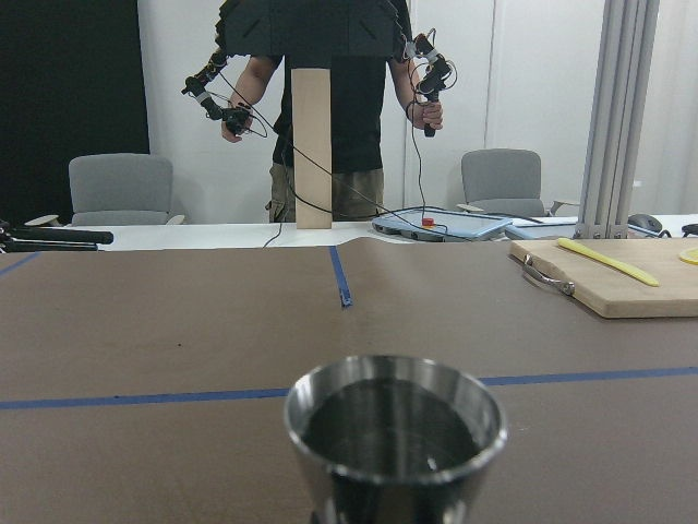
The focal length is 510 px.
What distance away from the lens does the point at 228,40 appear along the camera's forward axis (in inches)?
47.19

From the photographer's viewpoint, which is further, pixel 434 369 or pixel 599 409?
pixel 599 409

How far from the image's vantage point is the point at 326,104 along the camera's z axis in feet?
4.130

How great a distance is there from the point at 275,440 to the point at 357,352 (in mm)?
124

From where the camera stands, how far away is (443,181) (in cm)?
267.4

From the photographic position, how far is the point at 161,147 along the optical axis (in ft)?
8.036

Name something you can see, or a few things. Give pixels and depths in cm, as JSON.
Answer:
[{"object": "person", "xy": [360, 120], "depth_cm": 160.3}]

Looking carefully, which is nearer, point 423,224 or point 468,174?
point 423,224

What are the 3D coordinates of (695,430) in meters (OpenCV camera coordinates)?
(0.205, 0.098, 0.299)

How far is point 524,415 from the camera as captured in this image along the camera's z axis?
31.6 centimetres

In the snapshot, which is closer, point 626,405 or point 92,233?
point 626,405

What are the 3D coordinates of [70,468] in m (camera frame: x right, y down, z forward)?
(-0.148, 0.108, 0.267)

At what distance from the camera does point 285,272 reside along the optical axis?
611mm

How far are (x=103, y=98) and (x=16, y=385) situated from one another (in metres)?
2.242

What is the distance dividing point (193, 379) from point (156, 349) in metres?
0.065

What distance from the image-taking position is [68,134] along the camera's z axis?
225.9 cm

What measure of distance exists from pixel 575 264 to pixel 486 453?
17.64 inches

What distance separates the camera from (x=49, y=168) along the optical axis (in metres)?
2.279
